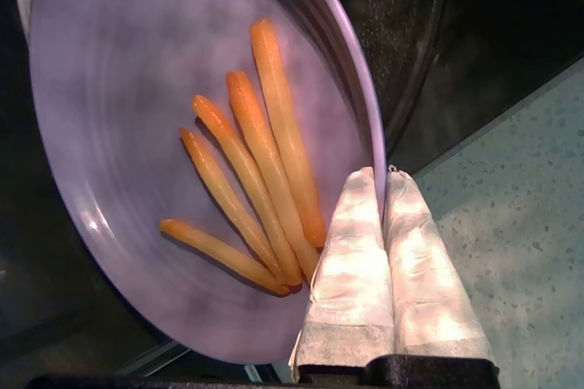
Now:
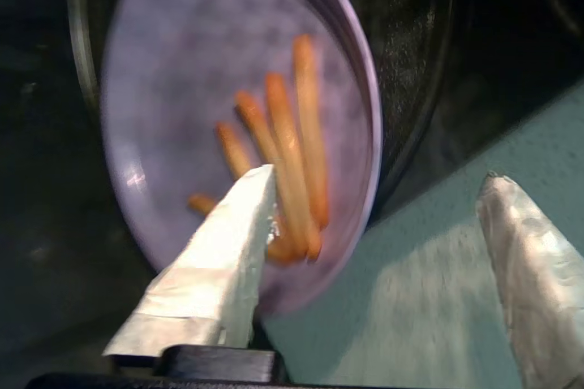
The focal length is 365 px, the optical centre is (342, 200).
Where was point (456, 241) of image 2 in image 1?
[450, 229]
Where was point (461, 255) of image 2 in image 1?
[455, 243]
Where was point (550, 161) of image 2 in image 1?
[557, 138]
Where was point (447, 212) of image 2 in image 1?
[441, 196]
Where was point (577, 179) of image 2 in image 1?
out of view
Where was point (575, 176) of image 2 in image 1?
out of view
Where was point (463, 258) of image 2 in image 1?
[457, 245]
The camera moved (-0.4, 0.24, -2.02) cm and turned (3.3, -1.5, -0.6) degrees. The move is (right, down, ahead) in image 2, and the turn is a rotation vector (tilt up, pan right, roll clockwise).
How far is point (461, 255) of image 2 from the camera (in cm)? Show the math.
Same point in image 1: (455, 243)
Lens distortion: small
Without the rotation = (455, 243) rotated by (-3.3, 1.5, 0.6) degrees = (466, 266)
Shift in y = 266 - 255 = 11 px
Pixels from centre = 266 - 200 = 66 px
Depth = (focal length · move down - pixels from centre · move ahead) / shift = (365 · 0.24 - 66 · (-2.02)) / 11 = (87.6 - (-133.32)) / 11 = 220.92 / 11 = 20.1 cm
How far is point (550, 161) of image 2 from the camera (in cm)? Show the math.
Same point in image 1: (557, 138)
Lens distortion: small
Without the rotation = (557, 138) rotated by (-3.3, 1.5, 0.6) degrees = (569, 161)
Shift in x = 569 - 550 = 19 px
Pixels from centre = 569 - 342 = 227 px
Depth = (focal length · move right - pixels from centre · move ahead) / shift = (365 · (-0.4) - 227 · (-2.02)) / 19 = (-146 - (-458.54)) / 19 = 312.54 / 19 = 16.4 cm
